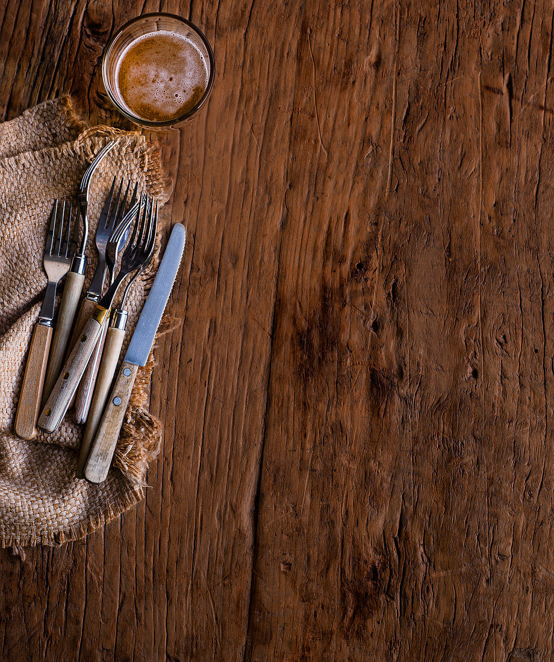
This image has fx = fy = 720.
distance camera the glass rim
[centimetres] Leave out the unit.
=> 54.3
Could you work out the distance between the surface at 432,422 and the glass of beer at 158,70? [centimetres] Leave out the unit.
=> 34.1
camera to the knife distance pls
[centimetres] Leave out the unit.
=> 53.2
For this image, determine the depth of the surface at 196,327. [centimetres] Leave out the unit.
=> 55.4
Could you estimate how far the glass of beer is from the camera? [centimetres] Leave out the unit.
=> 54.1
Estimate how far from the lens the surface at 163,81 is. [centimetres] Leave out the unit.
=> 53.9
